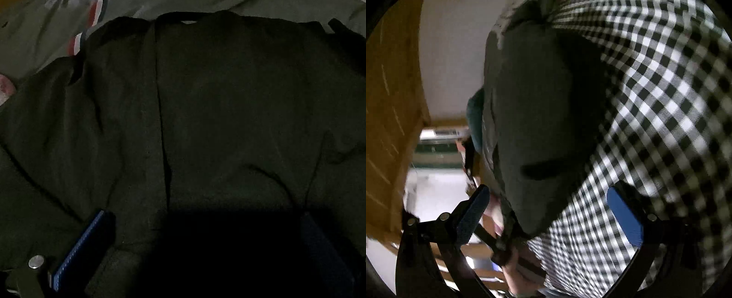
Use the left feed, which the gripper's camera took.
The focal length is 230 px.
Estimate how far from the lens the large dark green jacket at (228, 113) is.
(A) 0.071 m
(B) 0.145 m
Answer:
B
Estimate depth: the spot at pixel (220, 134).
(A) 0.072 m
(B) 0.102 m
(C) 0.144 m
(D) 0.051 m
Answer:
C
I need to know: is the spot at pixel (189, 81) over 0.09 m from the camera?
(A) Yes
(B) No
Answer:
A
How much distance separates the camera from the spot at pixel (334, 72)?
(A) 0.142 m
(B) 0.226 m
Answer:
A
